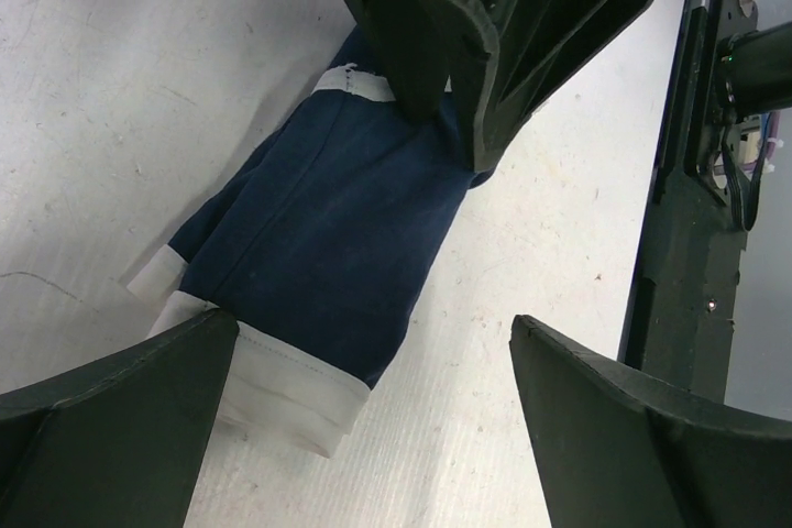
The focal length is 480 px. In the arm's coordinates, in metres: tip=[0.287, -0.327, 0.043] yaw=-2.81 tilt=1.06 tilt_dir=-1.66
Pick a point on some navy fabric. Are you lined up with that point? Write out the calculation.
Navy fabric: at (308, 246)
Spot straight below the gripper: (336, 320)
Error right in the image: about -0.010 m
Error up in the image: about 0.026 m
Image right, in the arm's axes = (cos(yaw), sin(yaw)) = (cos(-2.81), sin(-2.81)) = (-0.946, -0.326)
Image up, in the arm's axes = (-sin(yaw), cos(yaw)) = (0.326, -0.946)
Move = error right * image right + error up * image up = -0.010 * (-0.946, -0.326) + 0.026 * (0.326, -0.946) = (0.018, -0.021) m
Target = tip + move = (0.287, -0.327) + (0.018, -0.021) = (0.305, -0.348) m
Length of the move = sqrt(0.018^2 + (-0.021)^2) = 0.028 m
Lined up (within 0.02 m)? 0.028 >= 0.02, so no
